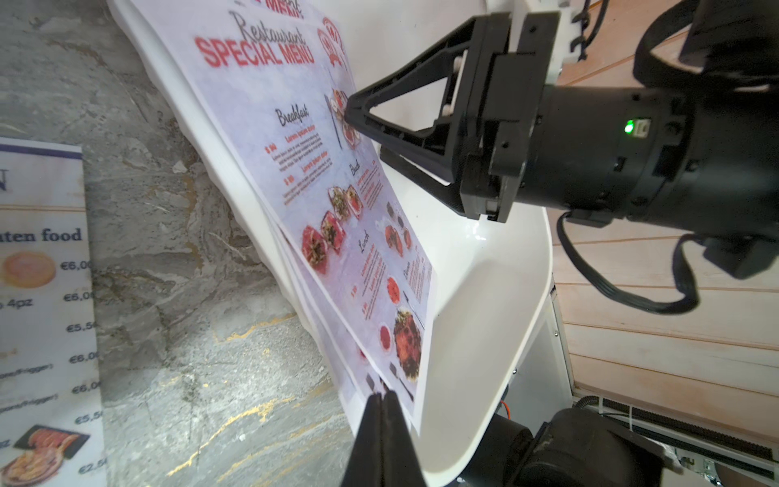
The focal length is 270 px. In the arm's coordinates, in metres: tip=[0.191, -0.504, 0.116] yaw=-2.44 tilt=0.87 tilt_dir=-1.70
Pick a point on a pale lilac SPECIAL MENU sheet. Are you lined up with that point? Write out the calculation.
Pale lilac SPECIAL MENU sheet: pixel (261, 58)
Spot straight below the gripper: (346, 383)
Gap right in the image ≈ -0.032 m
Gap up in the image ≈ 0.126 m
Image right, in the arm's axes = (cos(yaw), sin(yaw)) = (cos(-2.44), sin(-2.44)) = (-0.764, -0.645)
Image up, in the arm's axes = (-sin(yaw), cos(yaw)) = (0.645, -0.764)
Move = gap right · image right + gap up · image up = -0.032 · (-0.764, -0.645) + 0.126 · (0.645, -0.764) = (0.106, -0.076) m
Target = tip + move = (0.191, -0.504) + (0.106, -0.076) = (0.297, -0.580) m
Length of the move = √(0.106² + (-0.076)²) = 0.130 m
Lined up (within 0.02 m)? 0.130 ≥ 0.02, so no
